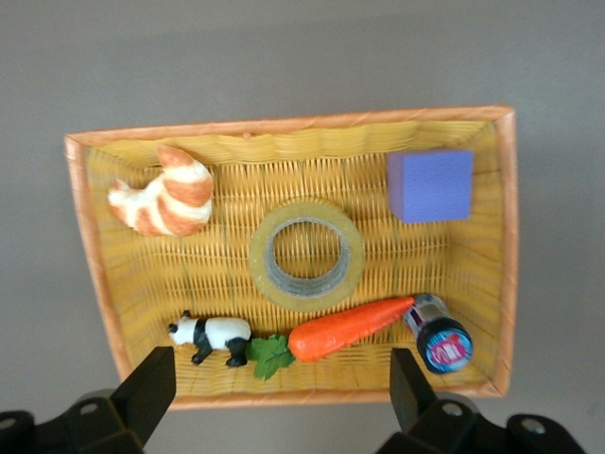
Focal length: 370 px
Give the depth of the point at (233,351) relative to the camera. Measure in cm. 39.4 cm.
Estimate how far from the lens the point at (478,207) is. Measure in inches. 14.1 in.
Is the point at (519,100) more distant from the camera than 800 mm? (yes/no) No.
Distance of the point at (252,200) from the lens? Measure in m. 0.393 m.
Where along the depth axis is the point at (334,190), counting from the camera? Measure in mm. 390 mm.
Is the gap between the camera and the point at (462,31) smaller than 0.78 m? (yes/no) Yes.
